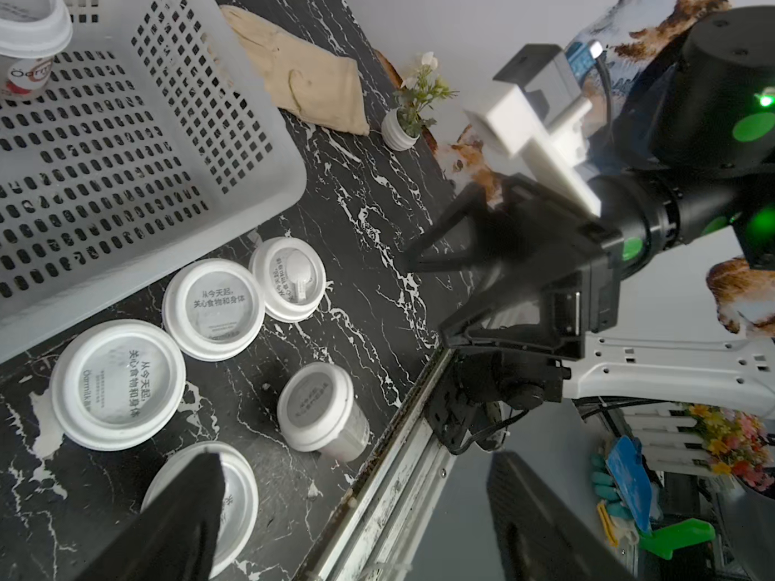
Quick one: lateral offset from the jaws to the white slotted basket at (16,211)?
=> Left 25.1cm.
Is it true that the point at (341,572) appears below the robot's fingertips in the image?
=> Yes.
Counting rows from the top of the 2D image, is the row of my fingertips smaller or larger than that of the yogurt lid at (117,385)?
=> Larger.
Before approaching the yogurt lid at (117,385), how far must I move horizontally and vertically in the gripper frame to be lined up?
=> Left 14.8cm and down 7.9cm.
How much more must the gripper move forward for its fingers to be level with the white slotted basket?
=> 19.7cm.
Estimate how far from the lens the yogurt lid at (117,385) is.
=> 22.8cm.
